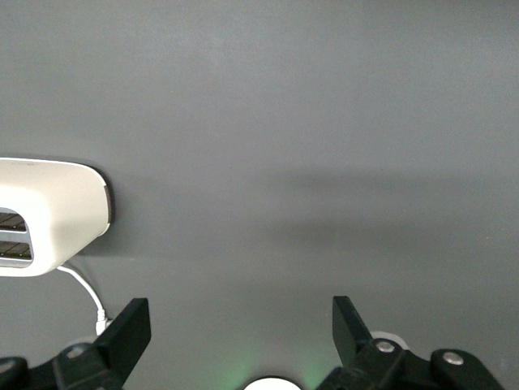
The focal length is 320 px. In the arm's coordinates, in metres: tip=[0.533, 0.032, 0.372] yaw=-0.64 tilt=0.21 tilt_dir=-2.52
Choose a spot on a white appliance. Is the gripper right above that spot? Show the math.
White appliance: at (49, 216)
Spot straight below the gripper: (270, 171)
Error right in the image ≈ -0.277 m
Error up in the image ≈ -0.025 m
Image right, in the arm's axes = (cos(yaw), sin(yaw)) = (cos(-0.64), sin(-0.64)) = (0.802, -0.597)
Image up, in the arm's axes = (-sin(yaw), cos(yaw)) = (0.597, 0.802)
Move = error right × image right + error up × image up = -0.277 × (0.802, -0.597) + (-0.025) × (0.597, 0.802) = (-0.237, 0.145) m
Goal = tip + move = (0.533, 0.032) + (-0.237, 0.145) = (0.296, 0.177) m
Distance to move = √((-0.237)² + 0.145²) = 0.278 m
Lined up (within 0.02 m)? 0.278 ≥ 0.02, so no
